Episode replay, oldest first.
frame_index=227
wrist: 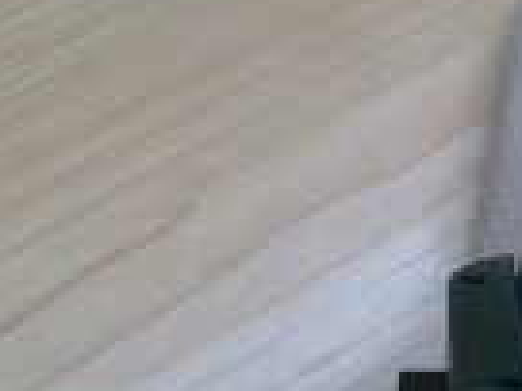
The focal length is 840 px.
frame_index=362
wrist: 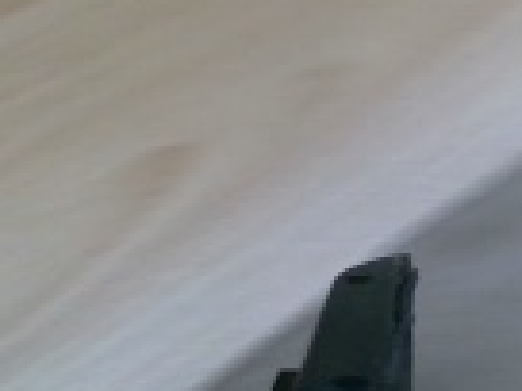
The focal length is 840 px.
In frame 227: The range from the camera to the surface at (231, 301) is 158 mm.
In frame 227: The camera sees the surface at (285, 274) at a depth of 160 mm.
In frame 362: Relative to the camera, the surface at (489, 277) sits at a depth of 155 mm.
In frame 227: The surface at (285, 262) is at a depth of 162 mm.
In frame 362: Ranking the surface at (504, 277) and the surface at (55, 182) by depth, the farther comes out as the surface at (55, 182).
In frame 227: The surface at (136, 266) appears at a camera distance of 164 mm.
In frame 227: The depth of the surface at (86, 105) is 190 mm.
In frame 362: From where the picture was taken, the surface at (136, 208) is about 173 mm away.
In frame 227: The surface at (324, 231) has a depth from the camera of 165 mm.
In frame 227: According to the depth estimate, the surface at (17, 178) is 179 mm from the camera.
